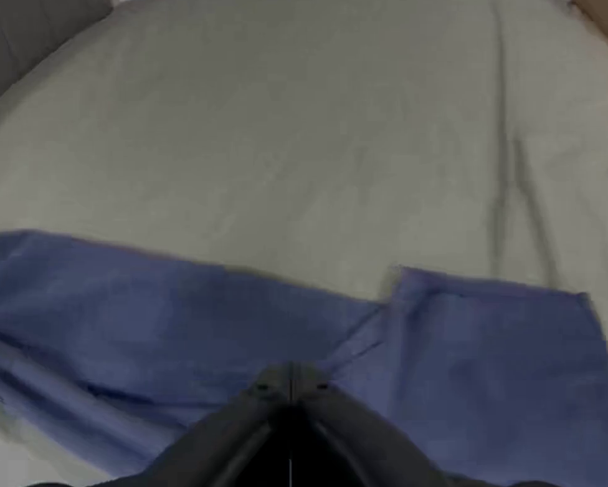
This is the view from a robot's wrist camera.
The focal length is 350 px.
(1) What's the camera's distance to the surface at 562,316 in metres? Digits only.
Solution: 0.205
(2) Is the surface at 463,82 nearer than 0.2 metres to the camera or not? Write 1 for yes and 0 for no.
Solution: 0
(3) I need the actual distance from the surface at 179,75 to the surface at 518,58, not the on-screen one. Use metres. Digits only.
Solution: 0.506
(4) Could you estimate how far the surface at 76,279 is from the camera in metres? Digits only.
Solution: 0.262
